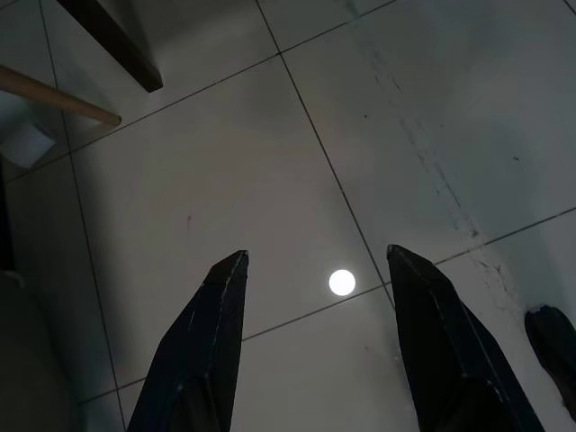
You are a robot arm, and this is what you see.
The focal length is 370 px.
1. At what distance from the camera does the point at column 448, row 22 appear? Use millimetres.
Roughly 777 millimetres
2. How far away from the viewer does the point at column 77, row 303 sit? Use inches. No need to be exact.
Roughly 32 inches
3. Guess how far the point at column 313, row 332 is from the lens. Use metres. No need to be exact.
Roughly 0.66 metres
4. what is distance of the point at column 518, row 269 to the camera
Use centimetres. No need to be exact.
Roughly 62 centimetres
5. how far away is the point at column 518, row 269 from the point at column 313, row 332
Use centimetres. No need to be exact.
Roughly 37 centimetres
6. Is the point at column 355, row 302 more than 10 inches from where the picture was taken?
Yes
